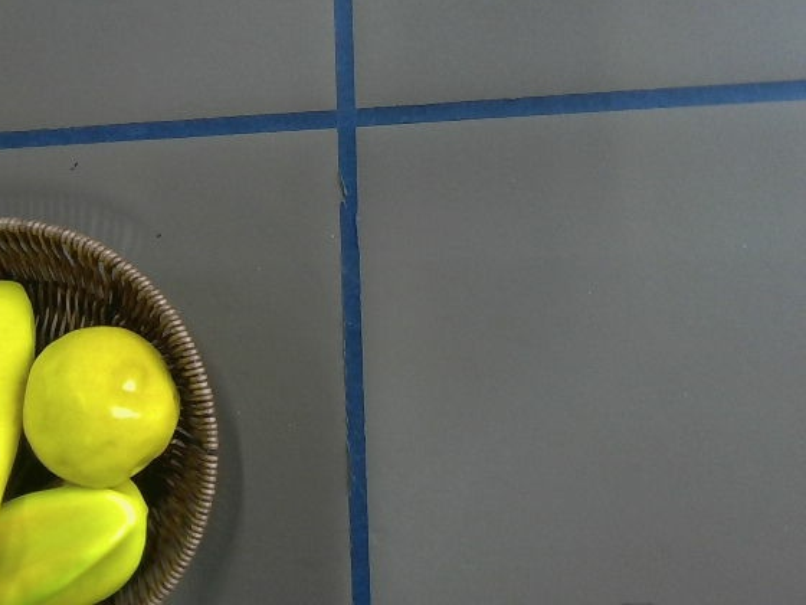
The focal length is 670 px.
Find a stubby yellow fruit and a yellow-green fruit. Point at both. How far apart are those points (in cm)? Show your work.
Stubby yellow fruit: at (101, 409), depth ~ 30.5 cm
Yellow-green fruit: at (68, 543), depth ~ 31.4 cm
Offset across the image ~ 6.8 cm
Depth offset = 31.4 - 30.5 = 0.9 cm
Total distance = sqrt(offset across the image**2 + depth offset**2) = sqrt(6.8**2 + 0.9**2) = 6.9 cm
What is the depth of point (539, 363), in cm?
35.6
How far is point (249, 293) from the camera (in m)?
0.373
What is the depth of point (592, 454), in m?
0.352
